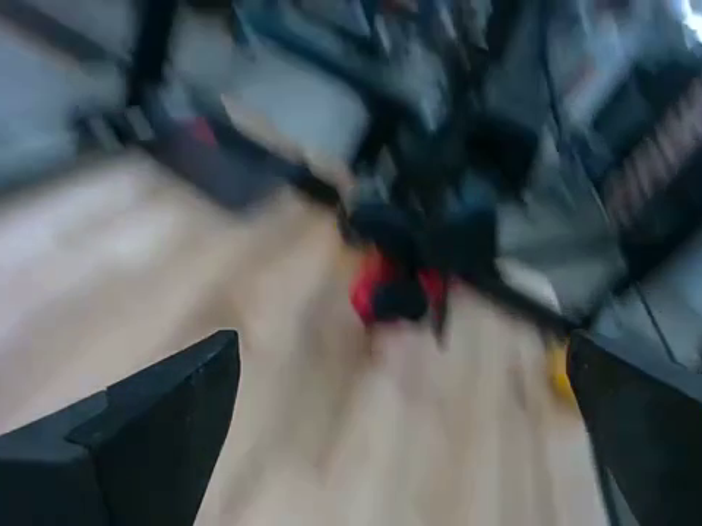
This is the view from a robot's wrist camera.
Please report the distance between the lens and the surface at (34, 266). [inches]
I'd estimate 17.2 in.
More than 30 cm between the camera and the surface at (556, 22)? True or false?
True
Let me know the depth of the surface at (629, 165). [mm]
It's 3886 mm away.
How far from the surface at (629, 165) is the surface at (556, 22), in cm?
Roughly 409.7 cm in a straight line.
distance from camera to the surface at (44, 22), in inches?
It's about 106.1 in away.
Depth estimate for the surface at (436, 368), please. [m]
About 0.577 m.
